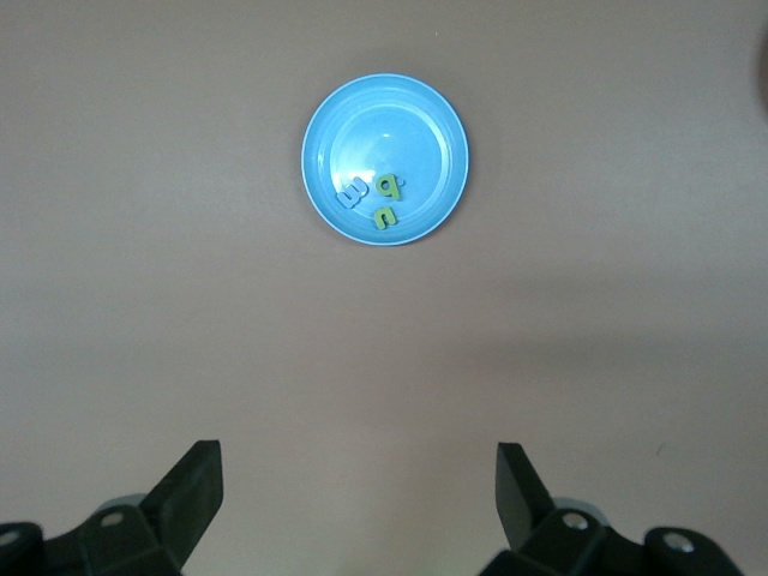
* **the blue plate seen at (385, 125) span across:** 19.7cm
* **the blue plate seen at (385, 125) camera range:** 56.3cm
